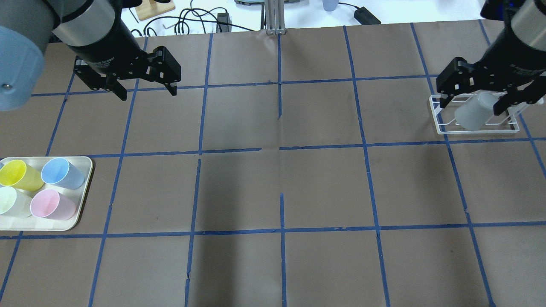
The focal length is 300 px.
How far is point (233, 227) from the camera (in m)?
0.795
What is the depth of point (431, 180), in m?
0.825
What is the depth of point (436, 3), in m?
1.202
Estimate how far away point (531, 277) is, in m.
0.712
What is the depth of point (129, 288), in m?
0.747
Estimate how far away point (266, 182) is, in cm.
84.2
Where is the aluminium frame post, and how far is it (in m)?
(274, 9), 0.971 m
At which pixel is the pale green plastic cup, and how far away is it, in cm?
(14, 202), 77.9 cm
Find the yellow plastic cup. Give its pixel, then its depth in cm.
(15, 173), 84.5 cm
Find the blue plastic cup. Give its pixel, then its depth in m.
(58, 171), 0.849 m
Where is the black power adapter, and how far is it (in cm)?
(364, 16), 115.5 cm
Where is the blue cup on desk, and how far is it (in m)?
(329, 5), 1.185 m
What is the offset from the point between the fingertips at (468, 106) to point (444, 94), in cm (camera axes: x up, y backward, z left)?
1.6, 2.7, 5.7
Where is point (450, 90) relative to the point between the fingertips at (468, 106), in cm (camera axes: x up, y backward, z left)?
1.9, 4.1, 5.6
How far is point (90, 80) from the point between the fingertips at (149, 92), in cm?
9.4
